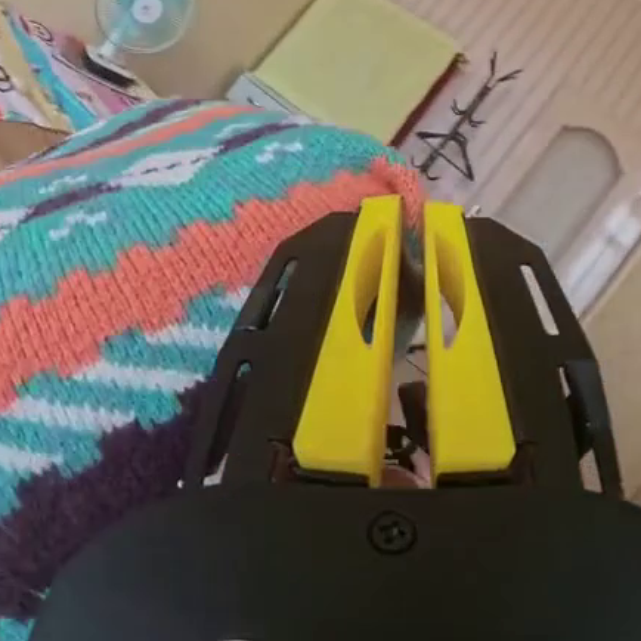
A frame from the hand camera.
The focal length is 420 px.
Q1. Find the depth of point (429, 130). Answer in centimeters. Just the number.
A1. 277.8

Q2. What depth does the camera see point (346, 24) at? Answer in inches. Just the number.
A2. 94.3

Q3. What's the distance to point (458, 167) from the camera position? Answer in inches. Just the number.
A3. 111.7

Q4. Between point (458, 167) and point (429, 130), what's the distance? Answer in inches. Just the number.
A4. 14.3

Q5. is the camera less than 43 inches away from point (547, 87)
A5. No

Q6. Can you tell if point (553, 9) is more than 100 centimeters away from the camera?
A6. Yes

